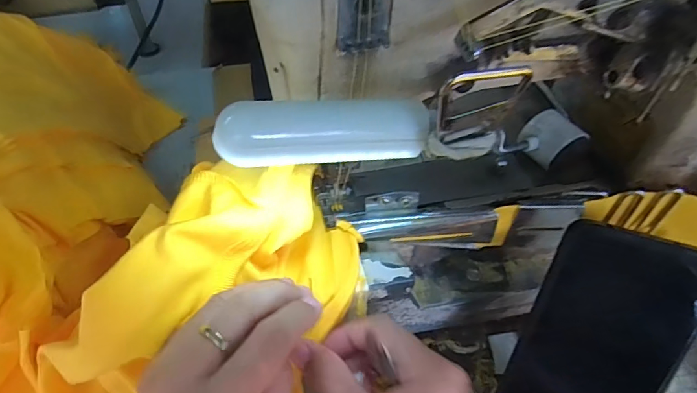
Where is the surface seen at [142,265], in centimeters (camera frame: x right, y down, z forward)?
(-10.1, 3.4, 20.7)

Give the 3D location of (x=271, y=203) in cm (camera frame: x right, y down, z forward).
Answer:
(-4.4, 0.4, 24.2)

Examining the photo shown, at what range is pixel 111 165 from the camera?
1.167 feet

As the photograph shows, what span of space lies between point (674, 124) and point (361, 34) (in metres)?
0.224

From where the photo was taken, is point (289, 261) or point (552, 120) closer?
point (289, 261)

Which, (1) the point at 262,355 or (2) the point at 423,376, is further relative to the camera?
(2) the point at 423,376

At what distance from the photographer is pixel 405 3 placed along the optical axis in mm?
170

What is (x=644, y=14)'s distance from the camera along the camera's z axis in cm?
18.2

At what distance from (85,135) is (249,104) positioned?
0.886 feet

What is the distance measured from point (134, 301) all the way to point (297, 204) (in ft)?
0.323

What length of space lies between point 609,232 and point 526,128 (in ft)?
0.351

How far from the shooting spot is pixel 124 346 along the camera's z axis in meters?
0.199

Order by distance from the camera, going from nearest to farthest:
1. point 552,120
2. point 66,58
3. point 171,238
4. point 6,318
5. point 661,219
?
point 171,238
point 6,318
point 661,219
point 552,120
point 66,58

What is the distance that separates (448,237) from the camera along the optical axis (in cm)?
29.9

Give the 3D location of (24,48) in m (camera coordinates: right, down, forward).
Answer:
(-0.336, -0.152, 0.437)

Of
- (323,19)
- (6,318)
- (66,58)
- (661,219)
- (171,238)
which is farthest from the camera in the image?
(66,58)

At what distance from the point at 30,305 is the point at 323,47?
228 mm

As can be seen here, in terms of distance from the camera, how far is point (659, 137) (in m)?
0.302

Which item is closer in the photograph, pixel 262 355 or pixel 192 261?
pixel 262 355

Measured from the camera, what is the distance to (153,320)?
208mm

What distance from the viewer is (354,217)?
29.2 centimetres

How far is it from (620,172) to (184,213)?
297 millimetres

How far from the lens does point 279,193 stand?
0.813ft
